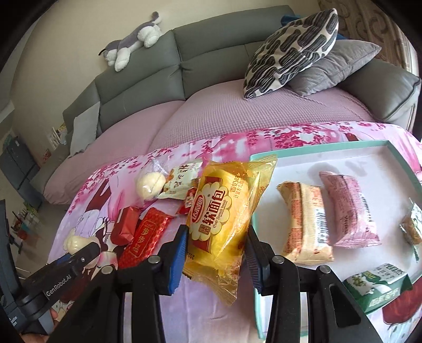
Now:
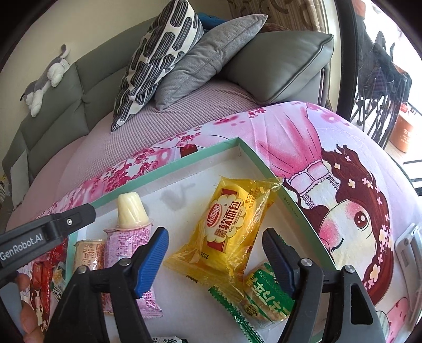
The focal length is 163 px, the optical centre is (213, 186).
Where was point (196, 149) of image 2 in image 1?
[357, 139]
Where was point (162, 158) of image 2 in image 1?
[332, 136]
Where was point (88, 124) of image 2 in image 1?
[185, 90]
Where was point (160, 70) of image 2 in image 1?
[309, 62]
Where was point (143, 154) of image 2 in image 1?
[307, 127]
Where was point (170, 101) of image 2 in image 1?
[310, 91]
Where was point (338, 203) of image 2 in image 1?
out of view
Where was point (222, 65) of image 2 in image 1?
[347, 76]
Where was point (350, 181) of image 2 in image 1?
out of view
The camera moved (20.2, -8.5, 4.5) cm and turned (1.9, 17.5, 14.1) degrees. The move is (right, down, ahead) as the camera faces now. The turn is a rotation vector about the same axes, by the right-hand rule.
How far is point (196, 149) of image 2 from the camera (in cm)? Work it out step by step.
In image 1: (357, 139)
Lens distortion: too large to triangulate
Depth by eye ≈ 24.6 cm
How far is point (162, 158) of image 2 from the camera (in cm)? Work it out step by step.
In image 1: (332, 136)
Lens distortion: too large to triangulate
Depth by eye ≈ 25.4 cm
